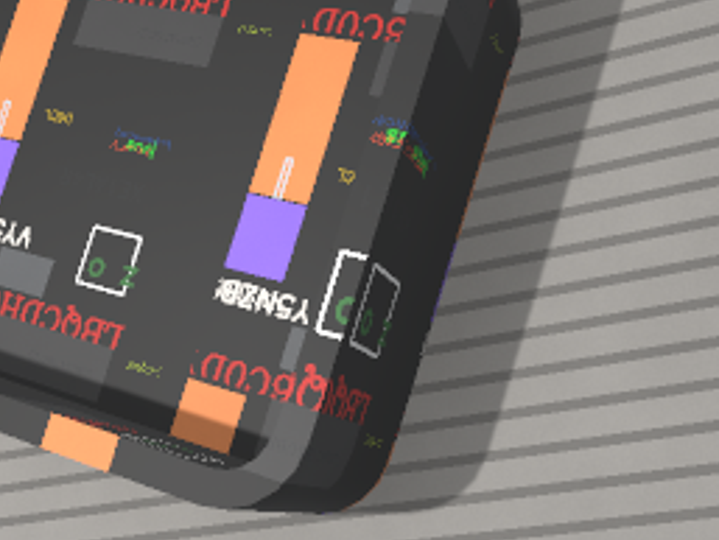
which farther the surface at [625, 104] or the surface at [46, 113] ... the surface at [46, 113]
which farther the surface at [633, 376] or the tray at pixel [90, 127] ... the tray at pixel [90, 127]
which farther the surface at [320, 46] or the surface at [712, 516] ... the surface at [320, 46]
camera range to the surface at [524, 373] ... 21 centimeters
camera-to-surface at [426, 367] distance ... 22 centimeters
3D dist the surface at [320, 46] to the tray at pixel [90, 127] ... 7 centimeters
